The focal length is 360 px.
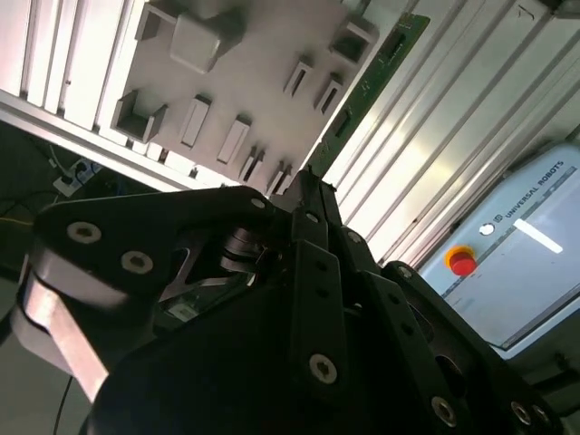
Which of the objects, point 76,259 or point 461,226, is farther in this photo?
point 461,226

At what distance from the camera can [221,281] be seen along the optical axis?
4.36 inches

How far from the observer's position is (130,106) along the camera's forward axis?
375 millimetres

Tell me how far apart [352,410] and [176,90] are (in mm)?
375

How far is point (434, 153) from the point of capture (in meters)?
0.416

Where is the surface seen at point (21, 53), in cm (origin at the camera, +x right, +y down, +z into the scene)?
(-27.8, -16.7, 36.9)

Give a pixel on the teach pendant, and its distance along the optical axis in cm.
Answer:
(517, 258), 45.3 cm

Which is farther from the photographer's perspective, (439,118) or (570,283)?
(570,283)

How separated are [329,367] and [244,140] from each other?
35.8 cm

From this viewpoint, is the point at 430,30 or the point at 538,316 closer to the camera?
the point at 430,30

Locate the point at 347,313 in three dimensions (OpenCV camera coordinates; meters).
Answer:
(0.016, 0.026, 0.097)

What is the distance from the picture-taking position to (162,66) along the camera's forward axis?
36.4cm

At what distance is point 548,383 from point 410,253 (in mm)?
2079

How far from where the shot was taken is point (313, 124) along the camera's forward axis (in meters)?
0.394

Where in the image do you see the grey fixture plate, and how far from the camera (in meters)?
(246,86), 0.373 meters

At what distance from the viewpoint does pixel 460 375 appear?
0.097 metres

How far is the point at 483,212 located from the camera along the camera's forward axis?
1.365 feet

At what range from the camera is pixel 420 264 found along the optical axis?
0.503 m
